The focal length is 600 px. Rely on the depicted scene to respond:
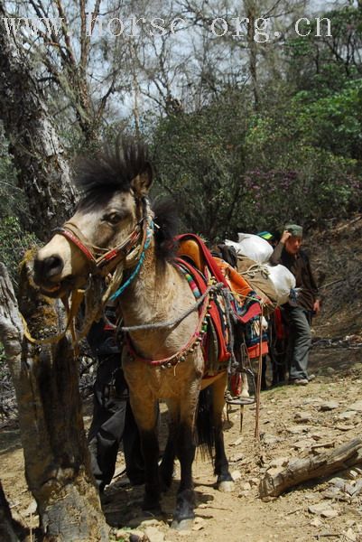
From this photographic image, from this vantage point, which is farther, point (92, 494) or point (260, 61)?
point (260, 61)

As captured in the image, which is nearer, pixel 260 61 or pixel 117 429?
pixel 117 429

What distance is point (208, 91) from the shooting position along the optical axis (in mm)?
18969

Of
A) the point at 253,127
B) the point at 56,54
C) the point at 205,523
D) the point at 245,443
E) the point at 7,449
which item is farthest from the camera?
the point at 253,127

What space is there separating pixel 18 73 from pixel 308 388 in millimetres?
4845

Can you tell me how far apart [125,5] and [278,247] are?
1204cm

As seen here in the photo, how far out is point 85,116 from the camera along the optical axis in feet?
38.2

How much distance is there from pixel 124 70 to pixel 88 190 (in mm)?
15312

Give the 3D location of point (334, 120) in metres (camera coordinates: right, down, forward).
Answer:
(4.68, -4.59, 18.28)

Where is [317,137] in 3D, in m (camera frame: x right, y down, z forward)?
(4.07, -3.98, 17.89)

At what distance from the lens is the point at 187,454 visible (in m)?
3.92

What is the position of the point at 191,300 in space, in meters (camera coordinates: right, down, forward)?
(0.07, 0.20, 4.02)

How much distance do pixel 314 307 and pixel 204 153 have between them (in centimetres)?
642

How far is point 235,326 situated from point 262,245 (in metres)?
2.07

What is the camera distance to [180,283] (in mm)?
4043

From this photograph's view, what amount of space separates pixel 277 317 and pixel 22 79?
4.61 metres

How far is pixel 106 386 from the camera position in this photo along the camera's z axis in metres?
4.54

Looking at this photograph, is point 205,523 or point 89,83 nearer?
point 205,523

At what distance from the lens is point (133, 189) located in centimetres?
363

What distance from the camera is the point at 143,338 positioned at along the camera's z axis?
3.69 m

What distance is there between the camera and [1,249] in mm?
7254

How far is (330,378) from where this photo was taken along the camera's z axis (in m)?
7.69

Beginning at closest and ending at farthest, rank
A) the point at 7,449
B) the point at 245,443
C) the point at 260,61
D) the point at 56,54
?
1. the point at 245,443
2. the point at 7,449
3. the point at 56,54
4. the point at 260,61
